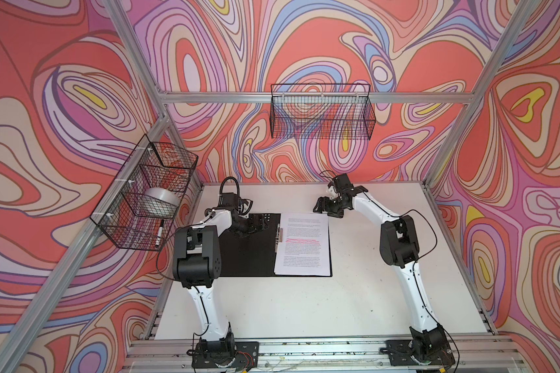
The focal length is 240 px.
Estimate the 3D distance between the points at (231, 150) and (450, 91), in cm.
94.5
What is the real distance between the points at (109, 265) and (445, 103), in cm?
131.6
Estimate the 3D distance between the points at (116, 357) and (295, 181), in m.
0.961
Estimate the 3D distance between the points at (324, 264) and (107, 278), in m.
0.693
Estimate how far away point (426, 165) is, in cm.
121.5
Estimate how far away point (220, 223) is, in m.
0.679
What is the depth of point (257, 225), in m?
0.920
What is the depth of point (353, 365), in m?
0.730
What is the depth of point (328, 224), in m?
1.069
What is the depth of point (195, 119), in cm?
99.9
